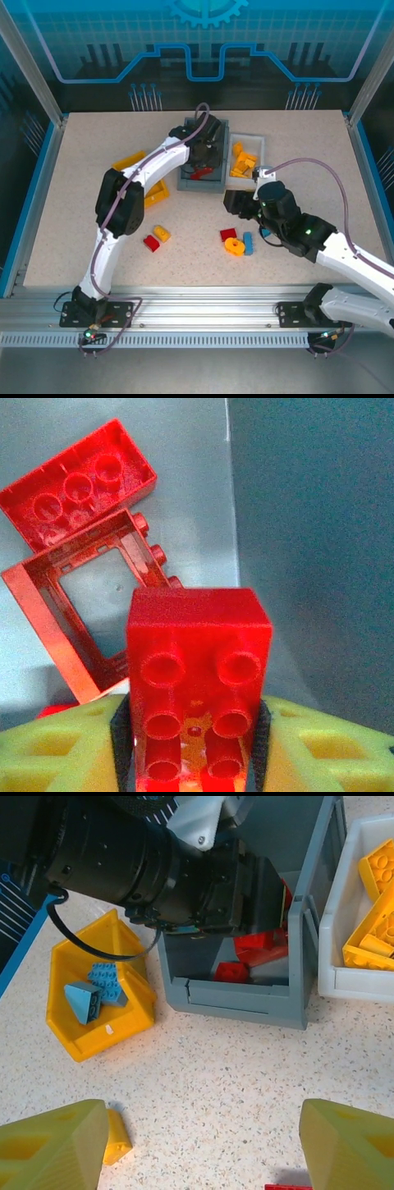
Please tell me the depth of the spot at <167, 726> as seen from the camera.
7.6cm

Please tell me the depth of the spot at <108, 545> as seen from the camera.
16.0cm

Please tell me the depth of the red six-stud plastic brick located at <196, 645> as seen from the camera.
7.0cm

Please tell me the depth of the spot at <36, 699> as seen from the camera.
15.6cm

Please tell me the depth of the spot at <260, 442> as seen from the camera.
13.8cm

Please tell me the depth of the spot at <94, 732> as seen from the camera.
6.6cm

How far would I have to move to get from the spot at <167, 726> to the red six-stud plastic brick located at <196, 645> in a straight line?
2.2cm

